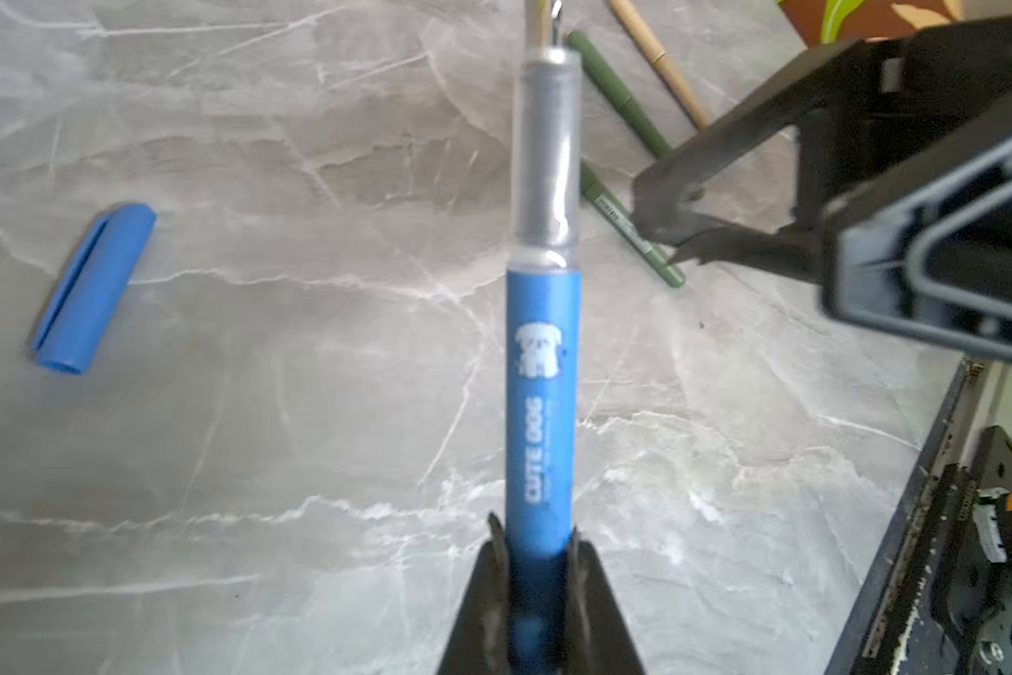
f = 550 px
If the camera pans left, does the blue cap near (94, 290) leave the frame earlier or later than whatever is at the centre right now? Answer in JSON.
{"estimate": "later"}
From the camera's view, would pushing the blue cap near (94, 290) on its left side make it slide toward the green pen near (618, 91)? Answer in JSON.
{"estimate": "yes"}
